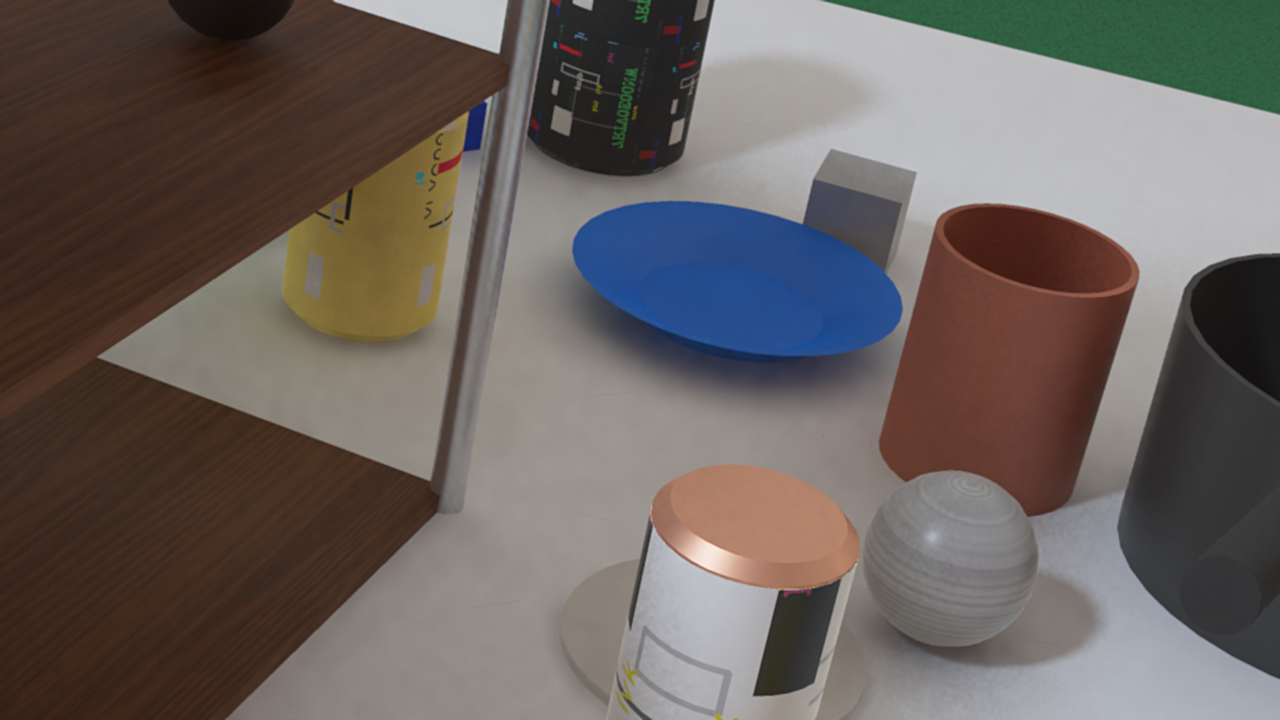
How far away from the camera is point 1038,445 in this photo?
0.862 metres

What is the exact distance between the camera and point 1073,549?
2.830ft

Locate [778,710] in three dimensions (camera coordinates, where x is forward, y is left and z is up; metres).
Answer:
(0.580, -0.034, -0.087)

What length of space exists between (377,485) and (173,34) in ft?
0.589

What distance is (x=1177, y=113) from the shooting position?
1315 millimetres

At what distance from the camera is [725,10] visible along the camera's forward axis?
1.332 metres

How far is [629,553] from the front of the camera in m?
0.805

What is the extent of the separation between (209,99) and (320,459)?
0.182 metres

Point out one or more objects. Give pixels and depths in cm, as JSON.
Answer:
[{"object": "plate", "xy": [736, 280], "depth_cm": 100.6}, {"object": "ball", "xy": [950, 558], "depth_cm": 75.4}]

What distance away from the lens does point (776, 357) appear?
37.20 inches

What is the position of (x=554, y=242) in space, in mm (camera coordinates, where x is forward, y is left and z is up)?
(1017, 37, 51)

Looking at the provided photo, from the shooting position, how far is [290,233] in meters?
0.902

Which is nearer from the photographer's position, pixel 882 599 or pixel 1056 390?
pixel 882 599

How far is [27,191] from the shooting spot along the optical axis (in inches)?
23.30

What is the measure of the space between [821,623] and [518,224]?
0.481 metres

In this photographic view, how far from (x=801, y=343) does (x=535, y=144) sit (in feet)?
0.668

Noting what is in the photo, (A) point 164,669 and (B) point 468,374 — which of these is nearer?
(A) point 164,669

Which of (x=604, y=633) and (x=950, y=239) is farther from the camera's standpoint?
(x=950, y=239)
